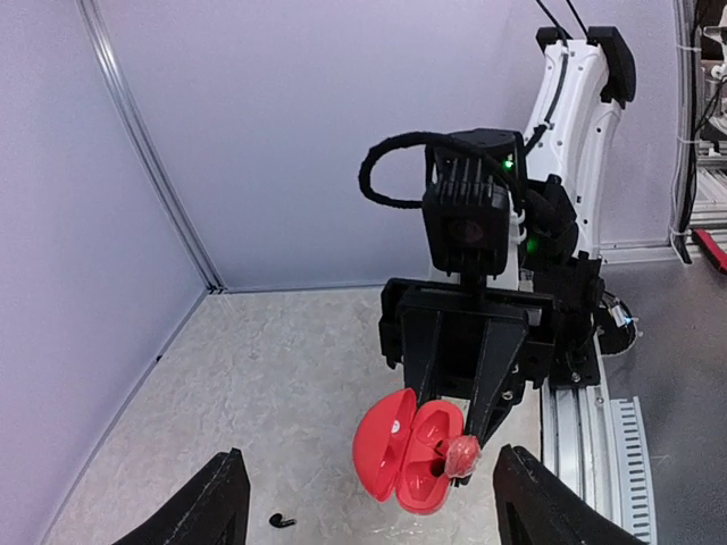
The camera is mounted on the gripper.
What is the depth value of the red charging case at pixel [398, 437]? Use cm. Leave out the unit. 14.9
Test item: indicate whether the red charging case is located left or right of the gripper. right
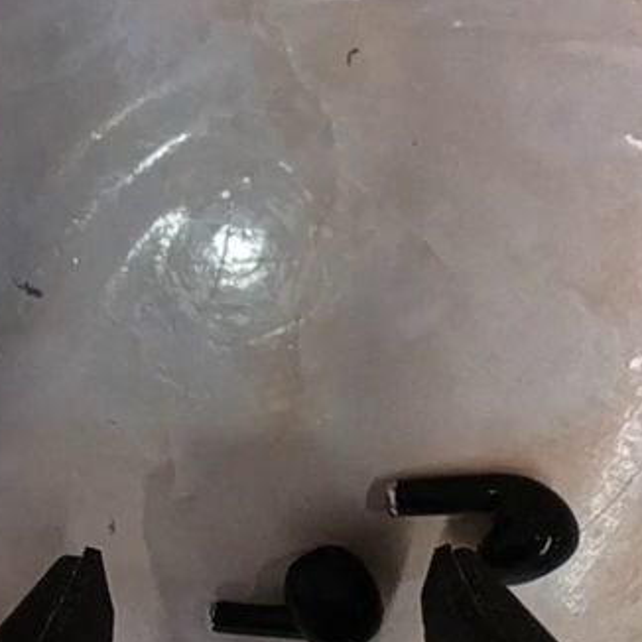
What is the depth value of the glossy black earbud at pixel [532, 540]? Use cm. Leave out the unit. 10.2
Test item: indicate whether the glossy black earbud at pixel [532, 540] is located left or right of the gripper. right
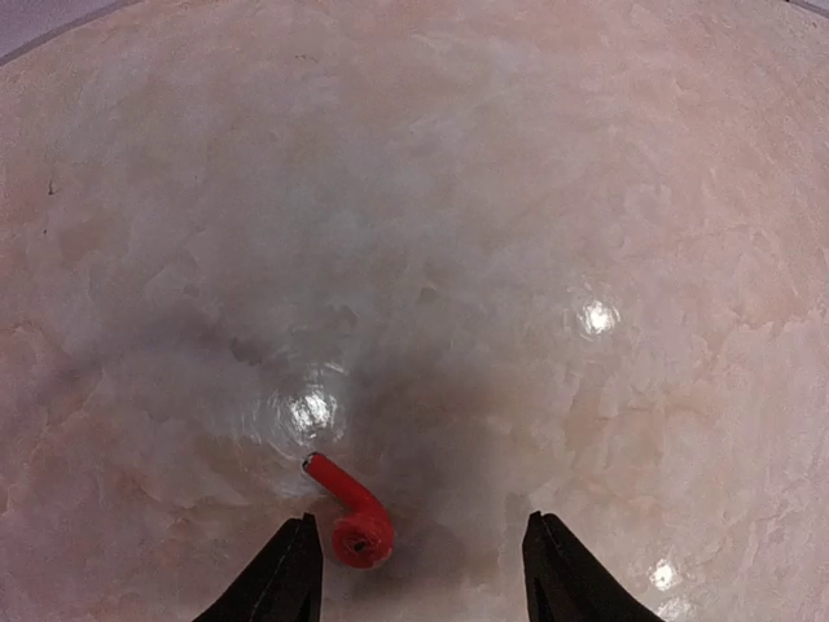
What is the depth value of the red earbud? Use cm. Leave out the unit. 10.1
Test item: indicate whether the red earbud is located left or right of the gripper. left
